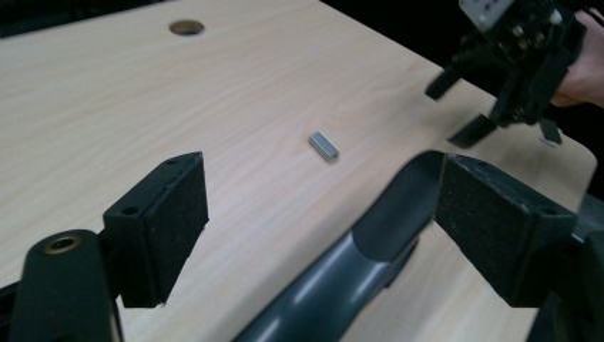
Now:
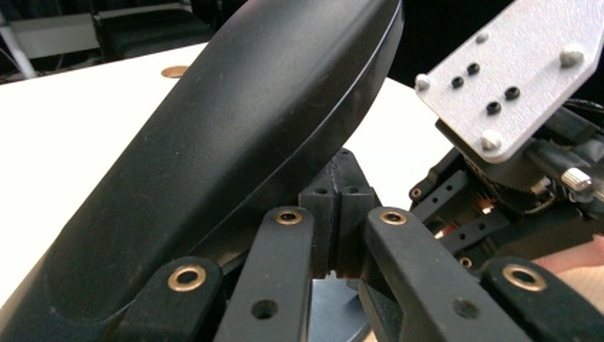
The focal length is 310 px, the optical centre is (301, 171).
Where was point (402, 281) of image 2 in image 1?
on the gripper
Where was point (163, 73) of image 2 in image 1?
[170, 28]
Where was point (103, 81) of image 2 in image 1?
[111, 38]
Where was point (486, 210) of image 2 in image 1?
hidden
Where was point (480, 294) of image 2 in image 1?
on the gripper
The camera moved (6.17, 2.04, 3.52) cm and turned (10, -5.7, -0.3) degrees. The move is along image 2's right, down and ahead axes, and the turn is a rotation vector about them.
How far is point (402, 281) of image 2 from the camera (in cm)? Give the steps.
Same point in image 1: it moves with the camera, so can't triangulate
Depth ≈ 5.8 cm
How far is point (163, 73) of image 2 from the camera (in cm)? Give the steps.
Same point in image 1: (170, 28)
Lens distortion: small
Corrected for the turn = (170, 28) rotated by (-10, 5.7, 0.3) degrees = (212, 92)
Parallax in x = 212 − 163 = 49 px
Pixels from centre = 212 − 301 = -89 px
Depth = (focal length × move right − pixels from centre × move ahead) ÷ parallax = (310 × 6.17 − (-89) × 3.52) ÷ 49 = (1912.7 − (-313.28)) ÷ 49 = 2225.98 ÷ 49 = 45.4 cm
